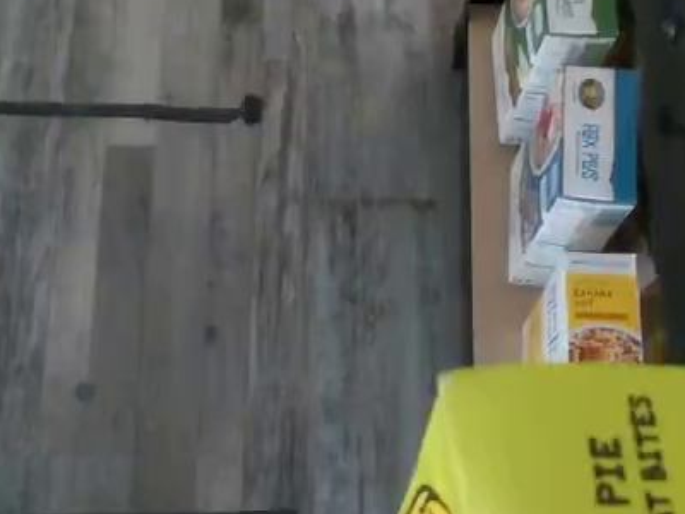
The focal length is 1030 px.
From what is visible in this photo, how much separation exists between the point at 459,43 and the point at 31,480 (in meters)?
0.662

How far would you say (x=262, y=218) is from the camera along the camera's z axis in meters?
1.143

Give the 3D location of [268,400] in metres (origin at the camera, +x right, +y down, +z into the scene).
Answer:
(-0.077, 0.148, 1.062)

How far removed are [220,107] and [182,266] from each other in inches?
7.89

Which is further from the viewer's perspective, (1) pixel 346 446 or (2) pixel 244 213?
(2) pixel 244 213

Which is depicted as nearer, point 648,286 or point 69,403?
point 648,286

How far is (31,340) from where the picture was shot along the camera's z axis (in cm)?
108.8

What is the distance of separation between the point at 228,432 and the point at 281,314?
0.139 metres

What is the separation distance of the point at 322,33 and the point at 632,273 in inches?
21.85

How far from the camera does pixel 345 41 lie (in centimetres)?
123.2

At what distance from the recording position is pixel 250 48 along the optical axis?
48.38 inches

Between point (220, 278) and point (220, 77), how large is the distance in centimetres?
25.0

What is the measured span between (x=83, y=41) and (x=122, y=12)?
2.32 inches

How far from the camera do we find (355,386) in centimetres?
106.7

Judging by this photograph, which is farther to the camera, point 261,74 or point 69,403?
point 261,74

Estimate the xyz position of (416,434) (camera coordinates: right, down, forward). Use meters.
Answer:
(0.076, 0.181, 1.047)

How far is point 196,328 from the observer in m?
1.093

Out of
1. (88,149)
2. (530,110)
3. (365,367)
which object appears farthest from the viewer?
(88,149)

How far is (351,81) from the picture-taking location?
121.1cm

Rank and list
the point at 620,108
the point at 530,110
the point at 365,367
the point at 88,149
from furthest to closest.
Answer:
the point at 88,149 > the point at 365,367 > the point at 530,110 > the point at 620,108

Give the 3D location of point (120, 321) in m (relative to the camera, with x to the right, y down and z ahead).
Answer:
(-0.235, 0.068, 1.096)

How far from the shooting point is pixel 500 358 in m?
1.008

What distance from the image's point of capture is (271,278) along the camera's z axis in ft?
3.657
